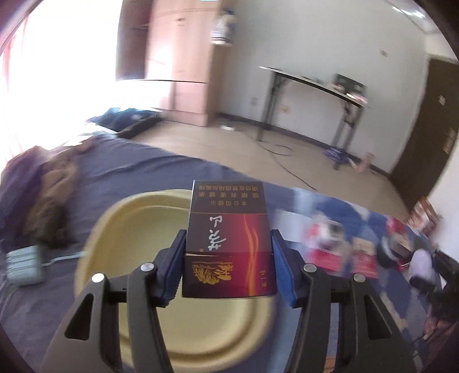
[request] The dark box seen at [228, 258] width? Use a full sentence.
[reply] A grasp on the dark box seen at [228, 258] requires a jaw opening of about 5.1 centimetres.
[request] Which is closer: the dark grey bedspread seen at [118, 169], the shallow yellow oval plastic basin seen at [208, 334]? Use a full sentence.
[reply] Of the shallow yellow oval plastic basin seen at [208, 334] and the dark grey bedspread seen at [118, 169], the one nearer the lens is the shallow yellow oval plastic basin.
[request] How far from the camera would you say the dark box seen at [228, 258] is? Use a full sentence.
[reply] From the viewpoint of this photo, the dark box seen at [228, 258] is 9.6 centimetres away.
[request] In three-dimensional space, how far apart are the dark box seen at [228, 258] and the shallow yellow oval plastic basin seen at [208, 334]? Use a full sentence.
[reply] The distance of the dark box seen at [228, 258] from the shallow yellow oval plastic basin seen at [208, 334] is about 14.8 centimetres.
